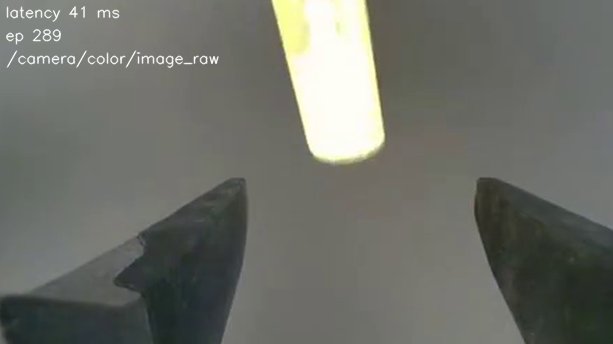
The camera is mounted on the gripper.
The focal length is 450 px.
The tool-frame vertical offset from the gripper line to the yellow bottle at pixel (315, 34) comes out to 0.04 m up.
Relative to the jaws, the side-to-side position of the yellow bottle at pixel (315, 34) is 0.01 m to the left.
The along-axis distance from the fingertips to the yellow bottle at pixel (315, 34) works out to 0.02 m.
